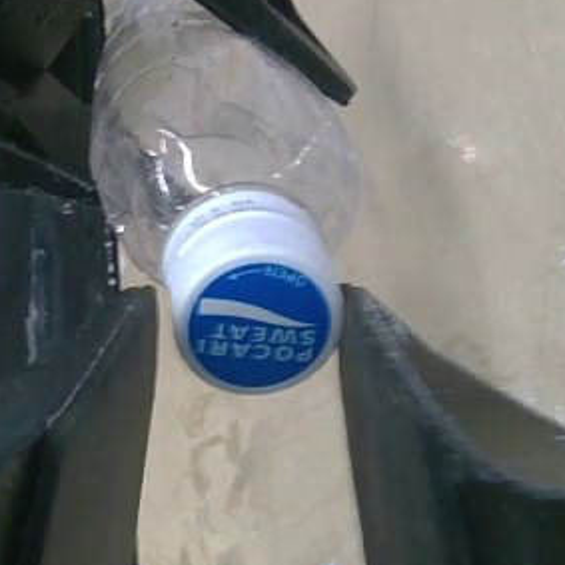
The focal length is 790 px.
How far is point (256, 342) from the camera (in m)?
0.13
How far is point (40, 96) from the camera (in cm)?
23.6
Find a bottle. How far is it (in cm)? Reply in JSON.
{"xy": [224, 164], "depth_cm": 15.9}
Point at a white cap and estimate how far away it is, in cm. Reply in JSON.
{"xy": [250, 276], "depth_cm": 12.6}
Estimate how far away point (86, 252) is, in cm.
46.4
